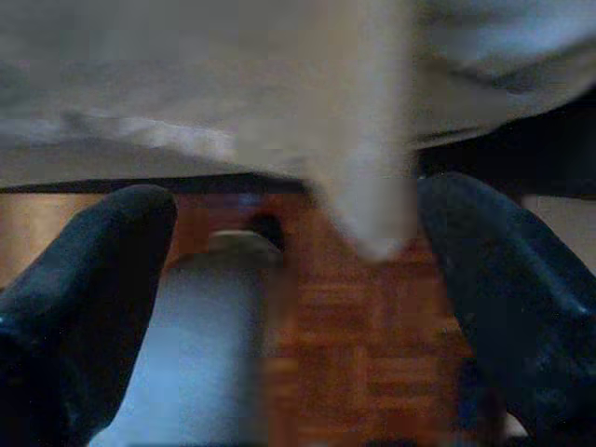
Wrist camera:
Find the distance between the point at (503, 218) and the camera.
around 2.8 inches
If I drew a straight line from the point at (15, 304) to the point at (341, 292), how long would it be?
around 24.8 inches
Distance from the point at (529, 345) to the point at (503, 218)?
around 0.9 inches
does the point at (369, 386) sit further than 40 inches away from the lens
no
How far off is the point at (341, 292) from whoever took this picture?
around 26.0 inches
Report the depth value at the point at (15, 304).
around 2.1 inches
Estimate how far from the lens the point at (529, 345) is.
around 2.5 inches
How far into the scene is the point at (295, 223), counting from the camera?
around 24.8 inches
